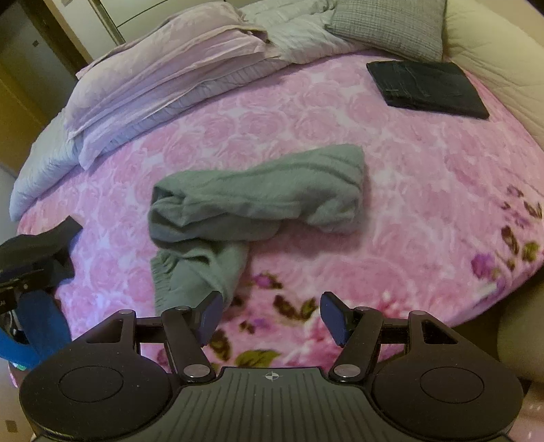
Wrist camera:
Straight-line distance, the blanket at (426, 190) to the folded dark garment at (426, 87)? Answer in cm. 34.3 cm
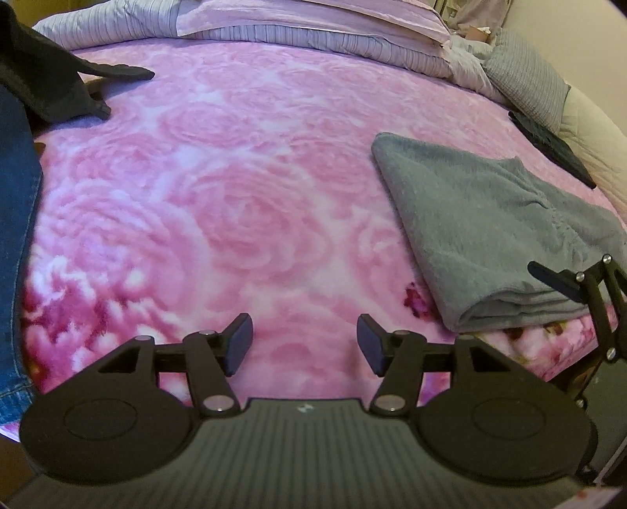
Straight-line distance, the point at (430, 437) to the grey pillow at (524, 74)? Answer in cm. 120.6 cm
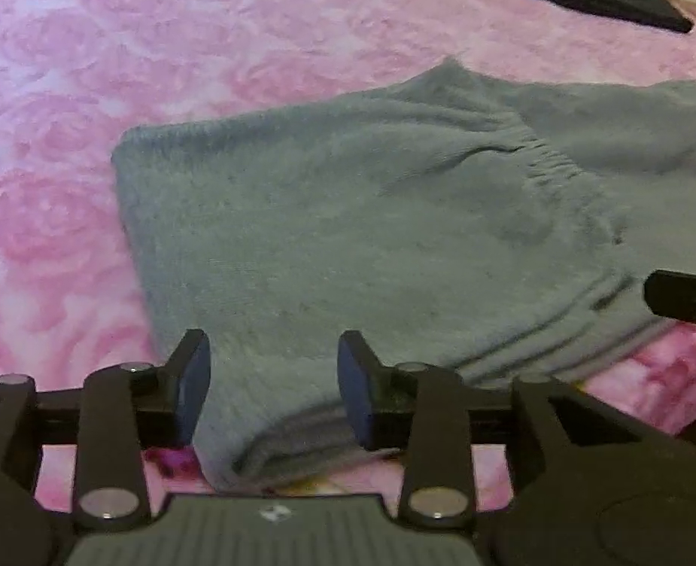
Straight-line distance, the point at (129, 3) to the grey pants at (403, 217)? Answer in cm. 41.5 cm
